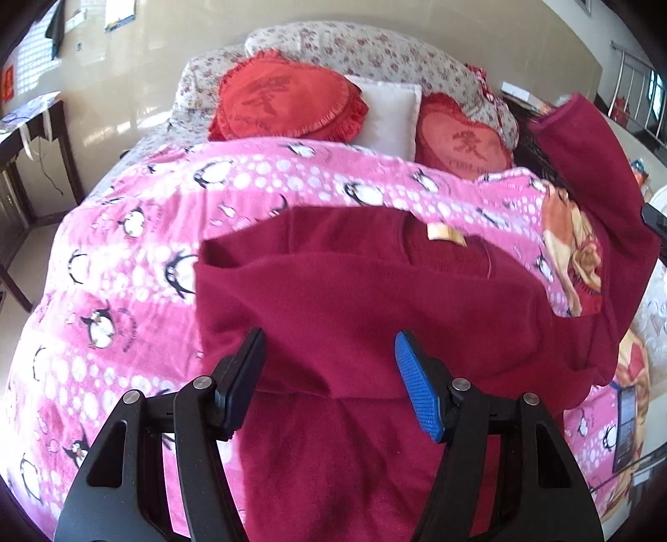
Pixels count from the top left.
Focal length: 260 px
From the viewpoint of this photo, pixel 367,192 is thirty-one centimetres away.
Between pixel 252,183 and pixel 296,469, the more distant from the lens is pixel 252,183.
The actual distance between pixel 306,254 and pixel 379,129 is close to fifty-six centimetres.
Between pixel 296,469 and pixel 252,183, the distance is twenty-eight centimetres.
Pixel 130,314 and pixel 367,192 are thirty-one centimetres apart.
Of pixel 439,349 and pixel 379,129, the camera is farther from pixel 379,129.
